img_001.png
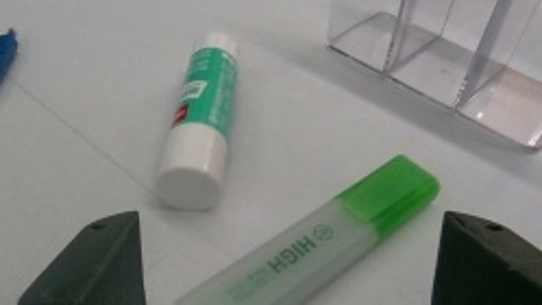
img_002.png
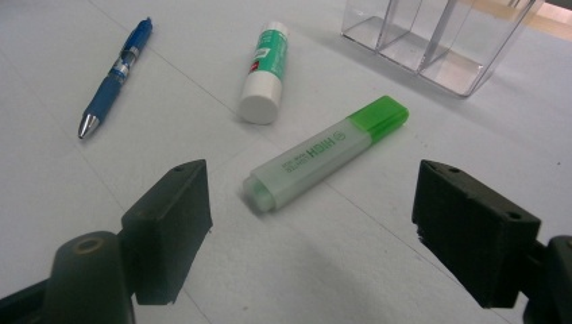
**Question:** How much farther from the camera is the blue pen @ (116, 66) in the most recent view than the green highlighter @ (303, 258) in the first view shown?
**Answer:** 5.6 cm

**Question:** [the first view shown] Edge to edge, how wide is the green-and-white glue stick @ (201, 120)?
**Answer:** 2.3 cm

